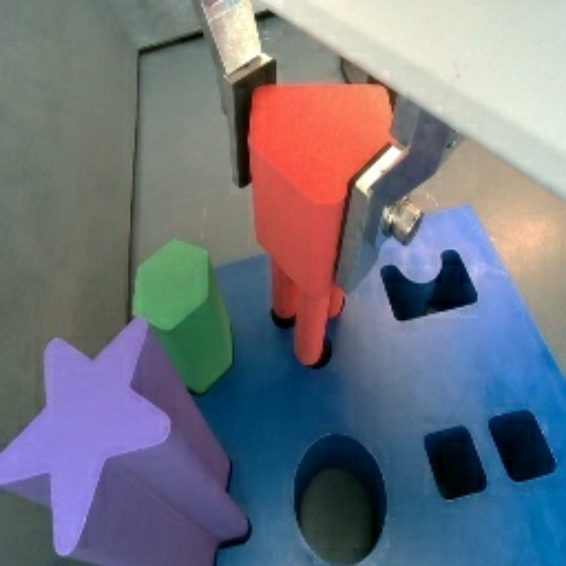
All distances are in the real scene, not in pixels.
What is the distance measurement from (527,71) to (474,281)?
0.171 metres

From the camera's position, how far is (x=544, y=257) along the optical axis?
0.879 ft

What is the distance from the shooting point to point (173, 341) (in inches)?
6.41

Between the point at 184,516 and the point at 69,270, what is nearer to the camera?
the point at 184,516

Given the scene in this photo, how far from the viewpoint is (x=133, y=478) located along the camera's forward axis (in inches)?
3.61

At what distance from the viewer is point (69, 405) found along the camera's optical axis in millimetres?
89

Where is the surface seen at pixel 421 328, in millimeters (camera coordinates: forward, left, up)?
(198, -83, -18)

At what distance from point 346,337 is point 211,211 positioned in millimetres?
183

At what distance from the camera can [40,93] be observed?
31.6cm

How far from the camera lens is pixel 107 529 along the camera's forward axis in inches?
3.27

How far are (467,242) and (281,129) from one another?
15.4 cm

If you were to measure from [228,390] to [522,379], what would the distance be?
0.511ft

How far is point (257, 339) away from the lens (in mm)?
207

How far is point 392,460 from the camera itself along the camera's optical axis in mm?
168

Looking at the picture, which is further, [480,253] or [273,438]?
[480,253]

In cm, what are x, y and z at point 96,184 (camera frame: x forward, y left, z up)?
(31.6, 16.6, 7.0)

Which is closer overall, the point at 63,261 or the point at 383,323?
the point at 383,323

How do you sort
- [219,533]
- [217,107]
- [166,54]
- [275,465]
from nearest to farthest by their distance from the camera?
[219,533]
[275,465]
[217,107]
[166,54]

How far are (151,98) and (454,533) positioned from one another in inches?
17.70

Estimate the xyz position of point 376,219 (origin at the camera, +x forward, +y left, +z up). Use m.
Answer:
(0.113, -0.033, 0.016)

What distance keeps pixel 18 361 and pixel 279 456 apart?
0.542 ft

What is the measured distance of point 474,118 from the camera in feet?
0.206

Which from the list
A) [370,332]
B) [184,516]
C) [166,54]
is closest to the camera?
[184,516]
